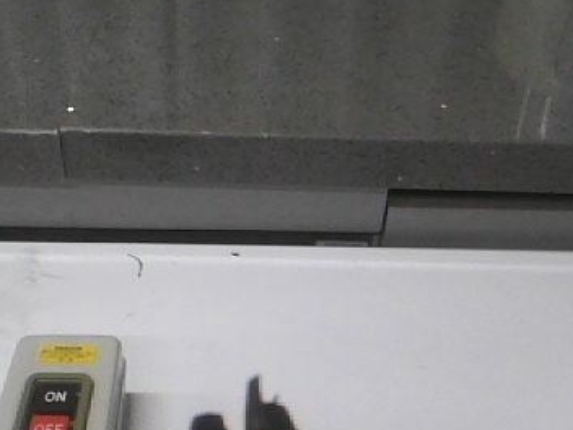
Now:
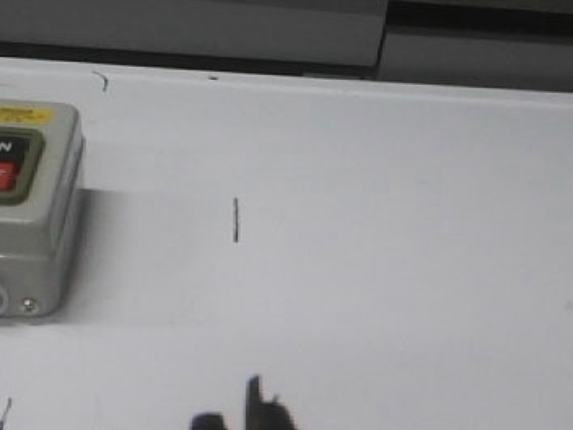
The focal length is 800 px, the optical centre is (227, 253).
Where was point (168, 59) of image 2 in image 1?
[194, 235]
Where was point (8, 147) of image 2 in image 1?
[64, 397]
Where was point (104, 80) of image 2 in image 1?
[139, 263]
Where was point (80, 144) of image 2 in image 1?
[122, 366]
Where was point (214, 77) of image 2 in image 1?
[235, 252]
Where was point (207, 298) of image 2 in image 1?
out of view
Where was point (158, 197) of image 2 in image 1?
[190, 398]
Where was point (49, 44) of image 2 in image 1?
[89, 228]
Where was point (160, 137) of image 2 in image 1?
[190, 327]
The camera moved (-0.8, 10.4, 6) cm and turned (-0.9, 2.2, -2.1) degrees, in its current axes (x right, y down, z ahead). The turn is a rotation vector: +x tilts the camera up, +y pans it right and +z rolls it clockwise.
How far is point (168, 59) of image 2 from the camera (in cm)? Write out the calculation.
Same point in image 1: (194, 235)
Lens distortion: small
With the camera's turn undone = (194, 235) rotated by (0.9, -2.2, 2.1) degrees = (164, 221)
Disparity in y = 221 - 59 = 162 px
Pixels from centre = 221 - 253 = -32 px
Depth = (focal length * move down - pixels from centre * move ahead) / disparity = (800 * 10.4 - (-32) * 6) / 162 = (8320 - (-192)) / 162 = 8512 / 162 = 52.5 cm
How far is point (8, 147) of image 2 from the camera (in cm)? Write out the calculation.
Same point in image 1: (64, 397)
Lens distortion: small
With the camera's turn undone = (64, 397) rotated by (0.9, -2.2, 2.1) degrees = (27, 379)
Disparity in y = 379 - 147 = 232 px
Pixels from centre = 379 - 253 = 126 px
Depth = (focal length * move down - pixels from centre * move ahead) / disparity = (800 * 10.4 - 126 * 6) / 232 = (8320 - 756) / 232 = 7564 / 232 = 32.6 cm
